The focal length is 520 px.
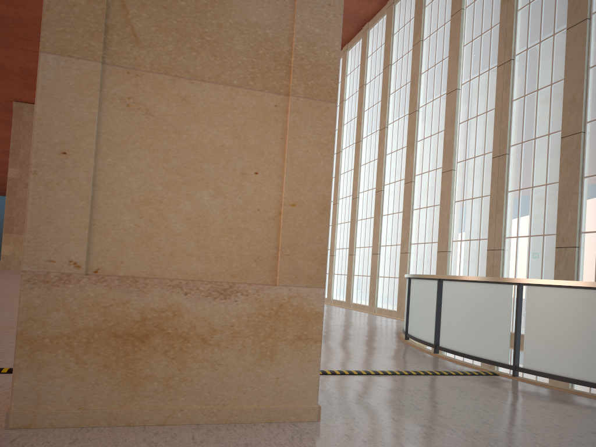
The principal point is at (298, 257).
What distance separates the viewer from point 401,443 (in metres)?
5.05

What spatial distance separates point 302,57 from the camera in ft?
18.5

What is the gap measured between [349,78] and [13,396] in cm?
3307

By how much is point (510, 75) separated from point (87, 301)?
728 inches

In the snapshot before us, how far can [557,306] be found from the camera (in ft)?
28.0

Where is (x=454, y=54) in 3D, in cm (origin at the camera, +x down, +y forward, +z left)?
(-886, 2248, -682)

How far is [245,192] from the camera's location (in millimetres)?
5465

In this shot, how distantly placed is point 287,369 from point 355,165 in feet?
90.4

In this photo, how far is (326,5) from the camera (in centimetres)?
573

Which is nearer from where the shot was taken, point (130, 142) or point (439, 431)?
point (130, 142)

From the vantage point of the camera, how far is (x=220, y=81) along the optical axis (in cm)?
539

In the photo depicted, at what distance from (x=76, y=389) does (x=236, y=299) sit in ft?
5.73

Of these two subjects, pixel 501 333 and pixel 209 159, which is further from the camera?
pixel 501 333

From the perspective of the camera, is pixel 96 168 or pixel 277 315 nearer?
pixel 96 168

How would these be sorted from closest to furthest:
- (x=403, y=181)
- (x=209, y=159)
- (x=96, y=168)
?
1. (x=96, y=168)
2. (x=209, y=159)
3. (x=403, y=181)

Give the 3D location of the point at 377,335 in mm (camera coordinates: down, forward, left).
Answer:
(2204, 14500, -2237)

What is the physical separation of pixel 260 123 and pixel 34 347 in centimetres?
315

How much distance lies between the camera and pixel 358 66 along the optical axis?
33065 millimetres

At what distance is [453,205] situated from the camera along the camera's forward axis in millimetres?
21982

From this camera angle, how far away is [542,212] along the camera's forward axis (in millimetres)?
17116

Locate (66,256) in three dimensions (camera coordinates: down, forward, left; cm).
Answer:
(0, 490, 221)

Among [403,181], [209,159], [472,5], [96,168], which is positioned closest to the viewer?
[96,168]

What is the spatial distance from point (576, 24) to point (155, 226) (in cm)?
1648
